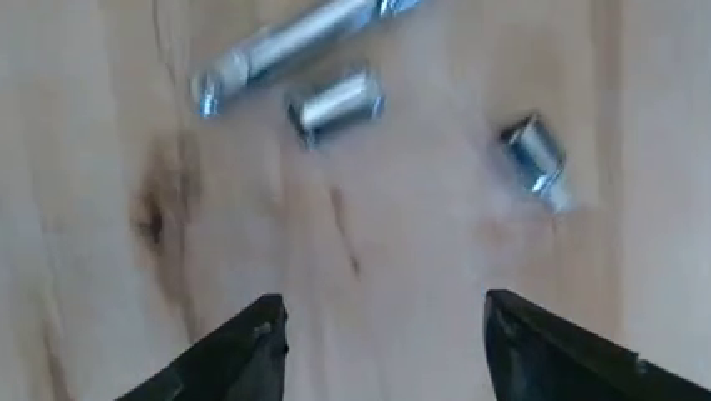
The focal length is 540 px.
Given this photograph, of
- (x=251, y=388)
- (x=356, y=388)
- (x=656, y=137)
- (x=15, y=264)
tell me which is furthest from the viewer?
(x=656, y=137)

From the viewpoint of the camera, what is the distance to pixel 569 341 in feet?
0.274

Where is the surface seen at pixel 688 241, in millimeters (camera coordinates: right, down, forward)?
(107, 13, 177)

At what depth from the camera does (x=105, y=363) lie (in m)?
0.128

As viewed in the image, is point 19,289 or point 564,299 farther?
point 564,299

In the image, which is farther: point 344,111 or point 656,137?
point 656,137

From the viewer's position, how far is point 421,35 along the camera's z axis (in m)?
0.148

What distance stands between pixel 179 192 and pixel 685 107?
0.154 meters

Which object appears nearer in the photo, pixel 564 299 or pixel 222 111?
pixel 222 111

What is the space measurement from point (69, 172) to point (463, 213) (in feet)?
0.336

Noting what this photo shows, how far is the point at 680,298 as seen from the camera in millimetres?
177

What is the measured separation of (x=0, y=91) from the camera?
4.74 inches

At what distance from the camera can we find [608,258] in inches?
6.63

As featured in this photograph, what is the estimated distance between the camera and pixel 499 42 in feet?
0.509

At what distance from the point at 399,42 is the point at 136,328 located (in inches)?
3.94

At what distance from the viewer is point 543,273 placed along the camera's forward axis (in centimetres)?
16.2

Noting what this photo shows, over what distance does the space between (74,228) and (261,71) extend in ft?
0.192

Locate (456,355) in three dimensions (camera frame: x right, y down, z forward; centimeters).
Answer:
(2.9, 4.5, 15.5)

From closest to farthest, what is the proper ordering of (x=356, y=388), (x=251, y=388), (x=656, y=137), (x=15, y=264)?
(x=251, y=388), (x=15, y=264), (x=356, y=388), (x=656, y=137)

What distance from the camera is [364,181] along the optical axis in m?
0.145

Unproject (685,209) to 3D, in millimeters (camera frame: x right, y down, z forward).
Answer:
(105, 3, 176)

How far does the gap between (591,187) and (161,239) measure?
124 millimetres

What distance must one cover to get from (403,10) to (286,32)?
0.034 metres
